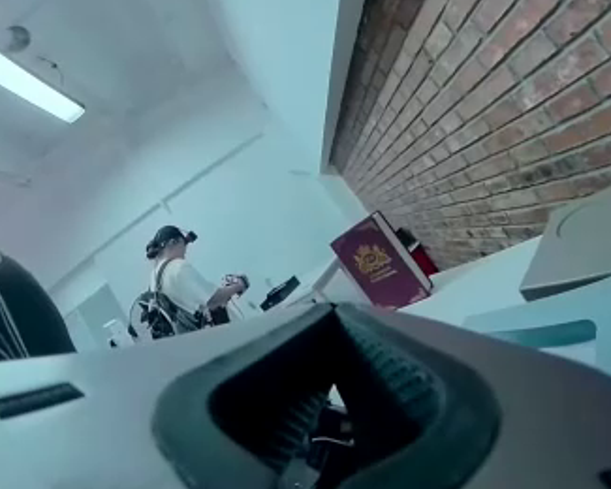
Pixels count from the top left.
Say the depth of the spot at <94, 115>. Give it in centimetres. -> Approximately 231.2 centimetres
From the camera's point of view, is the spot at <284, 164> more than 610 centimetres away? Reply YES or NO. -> NO
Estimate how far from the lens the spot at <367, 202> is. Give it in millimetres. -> Approximately 2216 millimetres
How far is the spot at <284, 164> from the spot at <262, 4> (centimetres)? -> Approximately 169.1 centimetres
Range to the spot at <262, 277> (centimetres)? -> Approximately 260.3 centimetres
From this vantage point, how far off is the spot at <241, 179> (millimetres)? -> Approximately 2603 millimetres
